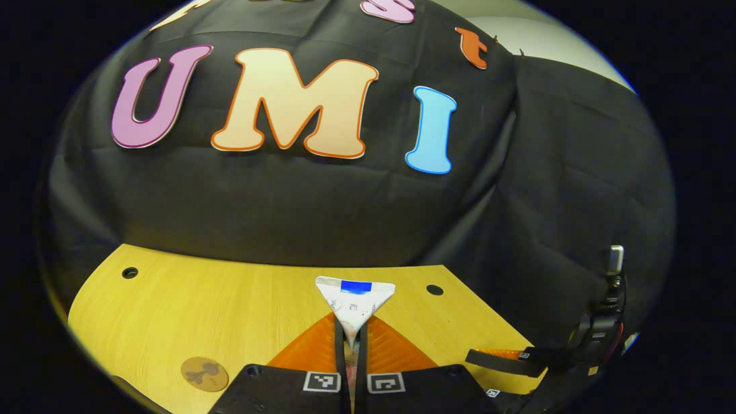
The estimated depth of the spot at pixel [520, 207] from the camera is sixty-eight centimetres.
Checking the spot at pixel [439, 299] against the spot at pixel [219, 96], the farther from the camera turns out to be the spot at pixel [439, 299].
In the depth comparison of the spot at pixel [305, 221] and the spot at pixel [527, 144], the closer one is the spot at pixel [305, 221].
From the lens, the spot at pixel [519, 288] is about sixty-four centimetres away.
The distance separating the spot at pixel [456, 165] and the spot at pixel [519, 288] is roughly sixty centimetres.
